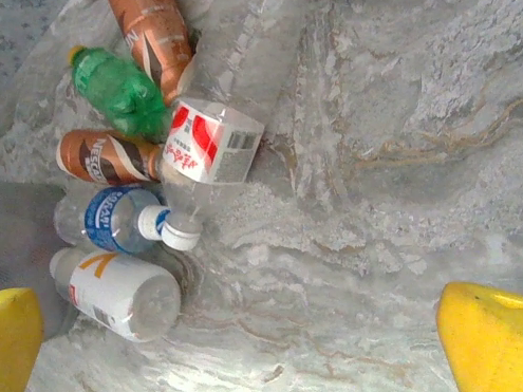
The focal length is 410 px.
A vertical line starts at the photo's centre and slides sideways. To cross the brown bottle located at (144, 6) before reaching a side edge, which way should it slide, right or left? Left.
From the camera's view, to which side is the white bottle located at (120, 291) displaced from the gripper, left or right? Left.
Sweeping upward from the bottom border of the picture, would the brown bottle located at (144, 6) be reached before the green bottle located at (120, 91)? No.
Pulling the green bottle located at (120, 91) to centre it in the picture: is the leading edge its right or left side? Right.
